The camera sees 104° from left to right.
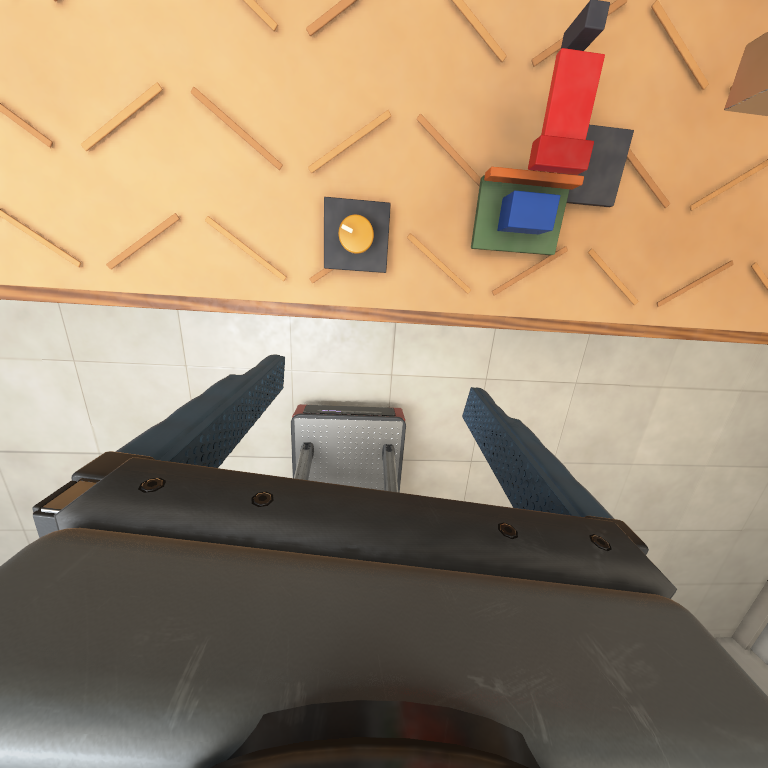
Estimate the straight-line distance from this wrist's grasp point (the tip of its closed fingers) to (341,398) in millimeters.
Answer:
1354

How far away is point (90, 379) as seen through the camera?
1.43 meters

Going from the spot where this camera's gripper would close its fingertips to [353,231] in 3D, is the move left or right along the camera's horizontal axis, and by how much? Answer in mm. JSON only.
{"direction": "left", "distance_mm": 54}

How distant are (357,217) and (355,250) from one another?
2.27 inches

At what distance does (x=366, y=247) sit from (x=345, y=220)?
0.199 ft

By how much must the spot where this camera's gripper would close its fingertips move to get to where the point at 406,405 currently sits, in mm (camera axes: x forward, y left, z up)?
(1371, -124, -112)

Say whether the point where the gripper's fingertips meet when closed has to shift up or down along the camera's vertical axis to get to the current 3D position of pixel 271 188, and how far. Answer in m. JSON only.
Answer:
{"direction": "up", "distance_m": 0.382}

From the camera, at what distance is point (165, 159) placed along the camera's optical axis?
21.74 inches

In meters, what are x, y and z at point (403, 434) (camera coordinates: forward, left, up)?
(1.419, -0.093, -0.241)

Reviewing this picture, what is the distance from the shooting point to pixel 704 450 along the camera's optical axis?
180.4cm

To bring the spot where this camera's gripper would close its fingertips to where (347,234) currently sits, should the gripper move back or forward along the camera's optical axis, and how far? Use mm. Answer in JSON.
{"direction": "forward", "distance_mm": 362}

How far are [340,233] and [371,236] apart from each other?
59mm

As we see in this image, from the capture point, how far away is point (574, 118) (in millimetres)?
468

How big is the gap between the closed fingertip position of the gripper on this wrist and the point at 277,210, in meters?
0.56

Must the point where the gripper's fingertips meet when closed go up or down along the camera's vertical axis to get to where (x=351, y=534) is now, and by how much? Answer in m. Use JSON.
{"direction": "down", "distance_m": 0.029}

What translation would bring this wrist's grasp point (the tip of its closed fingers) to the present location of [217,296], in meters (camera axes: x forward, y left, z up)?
(0.425, 0.350, 0.189)

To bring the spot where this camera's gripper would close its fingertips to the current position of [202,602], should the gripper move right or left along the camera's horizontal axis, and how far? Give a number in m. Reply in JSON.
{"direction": "left", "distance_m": 0.023}

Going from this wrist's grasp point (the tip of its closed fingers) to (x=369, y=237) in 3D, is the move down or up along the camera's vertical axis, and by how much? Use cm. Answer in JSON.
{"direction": "up", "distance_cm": 28.6}

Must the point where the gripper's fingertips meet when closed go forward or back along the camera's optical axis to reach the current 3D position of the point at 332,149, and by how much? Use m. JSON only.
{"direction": "forward", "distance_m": 0.350}

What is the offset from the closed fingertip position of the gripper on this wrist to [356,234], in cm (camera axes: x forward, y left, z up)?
(36.3, 4.8, 29.0)
